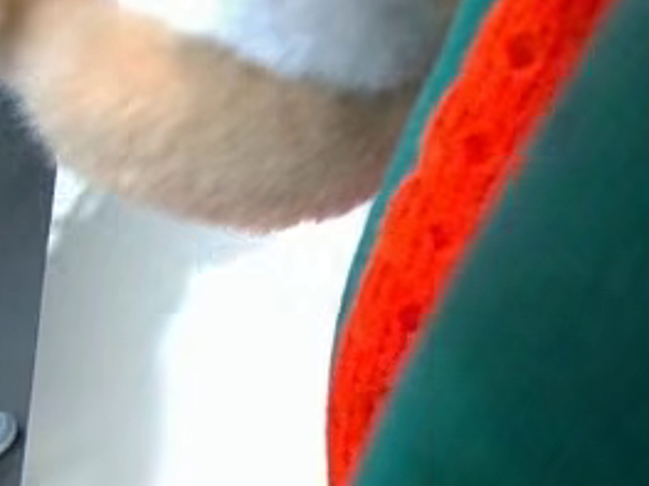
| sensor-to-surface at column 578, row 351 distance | 6.0 centimetres |
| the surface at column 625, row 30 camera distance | 6.2 centimetres |
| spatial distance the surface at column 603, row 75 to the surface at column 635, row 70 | 0.2 centimetres |
